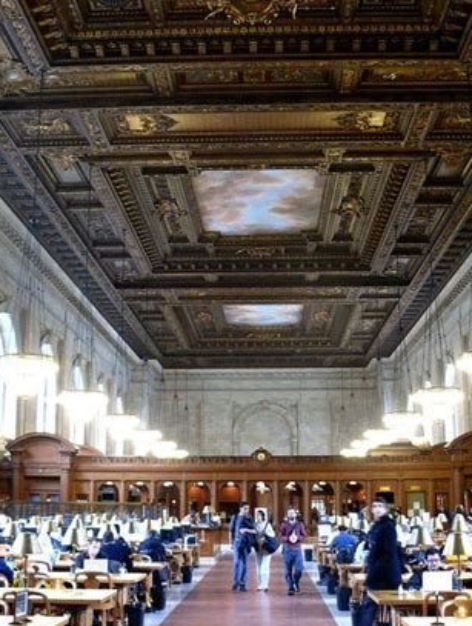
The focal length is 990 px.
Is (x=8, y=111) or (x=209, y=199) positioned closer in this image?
(x=8, y=111)

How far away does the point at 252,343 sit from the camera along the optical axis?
37393 millimetres

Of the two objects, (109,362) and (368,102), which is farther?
(109,362)

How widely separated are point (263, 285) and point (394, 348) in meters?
12.7

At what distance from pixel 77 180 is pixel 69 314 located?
10.6 metres

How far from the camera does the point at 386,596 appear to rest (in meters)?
9.59

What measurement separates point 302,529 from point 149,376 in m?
24.0

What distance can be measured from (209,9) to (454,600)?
24.3 feet

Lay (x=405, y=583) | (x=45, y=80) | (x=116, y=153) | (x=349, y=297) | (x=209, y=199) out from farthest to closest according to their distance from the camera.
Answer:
(x=349, y=297), (x=209, y=199), (x=116, y=153), (x=45, y=80), (x=405, y=583)

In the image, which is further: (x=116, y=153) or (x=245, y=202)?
(x=245, y=202)

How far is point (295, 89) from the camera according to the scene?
45.7 ft

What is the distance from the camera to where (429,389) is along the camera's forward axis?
2124 centimetres

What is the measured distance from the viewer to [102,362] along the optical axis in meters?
34.7

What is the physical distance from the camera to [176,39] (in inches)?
487

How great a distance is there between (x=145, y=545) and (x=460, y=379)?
15.0 m

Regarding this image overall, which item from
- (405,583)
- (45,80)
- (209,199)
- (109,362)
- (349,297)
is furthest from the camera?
(109,362)

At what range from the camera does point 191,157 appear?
16.6 meters

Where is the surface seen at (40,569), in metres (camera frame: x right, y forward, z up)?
(-2.25, 11.52, -2.95)

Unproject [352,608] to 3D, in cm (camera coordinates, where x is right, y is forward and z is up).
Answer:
(143, 1225, -360)

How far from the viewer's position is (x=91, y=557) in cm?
1311

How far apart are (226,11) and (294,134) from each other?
12.9 feet

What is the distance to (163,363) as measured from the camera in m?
42.3

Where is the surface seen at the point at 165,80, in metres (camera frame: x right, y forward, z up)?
(-0.98, 13.47, 3.20)
